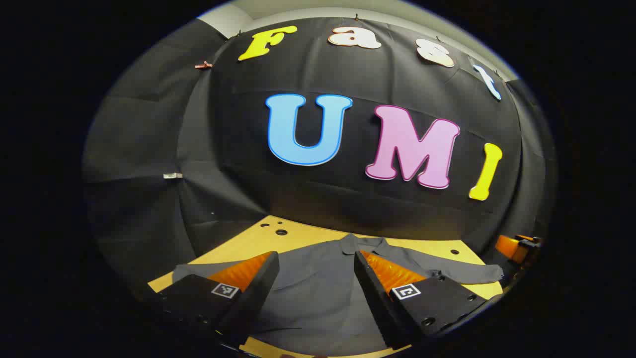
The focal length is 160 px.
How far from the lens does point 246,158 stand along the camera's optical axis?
66.2 centimetres

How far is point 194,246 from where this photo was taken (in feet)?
1.93

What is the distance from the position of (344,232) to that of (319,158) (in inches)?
15.69

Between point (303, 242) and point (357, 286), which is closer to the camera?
point (357, 286)

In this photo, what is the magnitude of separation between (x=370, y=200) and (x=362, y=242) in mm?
200

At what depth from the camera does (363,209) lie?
627 mm

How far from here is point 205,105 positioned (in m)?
0.58

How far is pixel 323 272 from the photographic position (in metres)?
0.41

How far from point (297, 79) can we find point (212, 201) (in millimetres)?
757

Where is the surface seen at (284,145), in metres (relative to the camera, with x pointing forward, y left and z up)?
(0.595, 0.127, 0.159)

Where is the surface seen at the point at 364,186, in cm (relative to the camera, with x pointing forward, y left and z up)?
(58.9, -18.1, -1.8)

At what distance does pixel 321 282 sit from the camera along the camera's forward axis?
361 mm

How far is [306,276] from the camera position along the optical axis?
38.2 centimetres

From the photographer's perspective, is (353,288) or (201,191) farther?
(201,191)

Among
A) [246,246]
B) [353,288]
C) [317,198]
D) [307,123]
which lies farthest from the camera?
[317,198]

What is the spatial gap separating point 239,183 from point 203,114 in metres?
0.46

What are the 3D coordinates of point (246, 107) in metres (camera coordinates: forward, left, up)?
(0.584, 0.313, 0.377)

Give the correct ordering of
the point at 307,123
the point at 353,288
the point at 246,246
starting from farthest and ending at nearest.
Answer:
the point at 307,123 > the point at 246,246 > the point at 353,288

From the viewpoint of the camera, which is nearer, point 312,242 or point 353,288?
point 353,288

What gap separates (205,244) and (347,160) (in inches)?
33.95

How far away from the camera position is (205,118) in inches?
23.69

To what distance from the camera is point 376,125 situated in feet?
1.69

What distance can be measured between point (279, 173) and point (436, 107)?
2.384 feet
